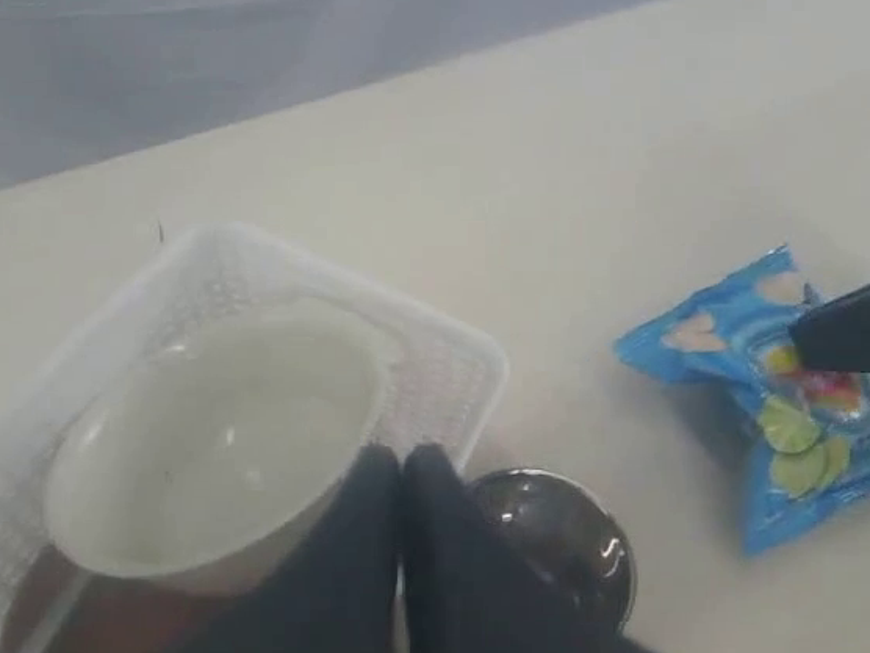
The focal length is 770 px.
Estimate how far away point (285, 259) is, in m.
0.320
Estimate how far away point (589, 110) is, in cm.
52.4
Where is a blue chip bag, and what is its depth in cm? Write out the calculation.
Pixel: (833, 440)
Opposite edges: (700, 291), (841, 506)
Apparent size = √((841 − 700)² + (506 − 291)²) = 257 px
Physical size ≈ 11.1 cm
Distance = focal length × physical size ÷ apparent size = 770 × 11.1 ÷ 257 = 33.3 cm
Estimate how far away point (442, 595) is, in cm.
7.4
